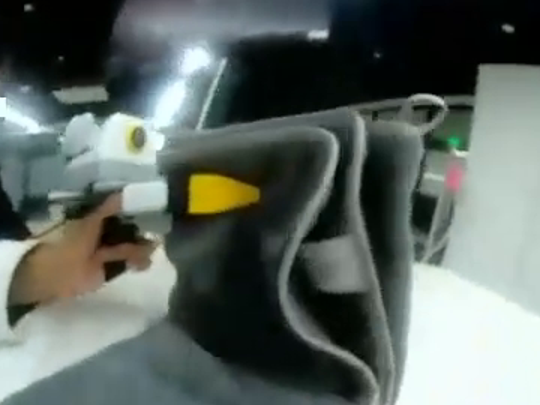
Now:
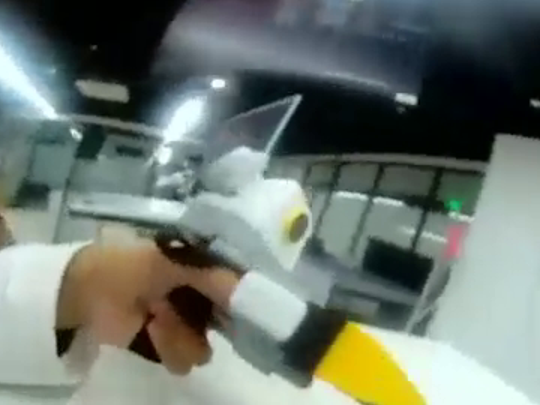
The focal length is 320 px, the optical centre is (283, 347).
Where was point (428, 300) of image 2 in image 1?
[436, 237]
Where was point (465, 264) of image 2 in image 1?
[468, 198]
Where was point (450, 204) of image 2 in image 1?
[450, 142]
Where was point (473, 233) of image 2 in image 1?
[470, 167]
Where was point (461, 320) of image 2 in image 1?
[472, 253]
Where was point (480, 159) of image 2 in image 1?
[468, 93]
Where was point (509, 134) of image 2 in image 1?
[492, 64]
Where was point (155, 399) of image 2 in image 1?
[111, 313]
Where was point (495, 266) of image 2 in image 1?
[498, 195]
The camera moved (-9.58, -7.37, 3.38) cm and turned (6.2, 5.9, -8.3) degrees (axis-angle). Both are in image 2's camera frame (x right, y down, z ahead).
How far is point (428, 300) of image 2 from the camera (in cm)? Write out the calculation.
In image 1: (436, 237)
Lens distortion: too large to triangulate
Estimated depth: about 250.7 cm
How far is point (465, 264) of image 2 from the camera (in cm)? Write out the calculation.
In image 1: (468, 198)
Lens distortion: too large to triangulate
Estimated depth: about 225.3 cm
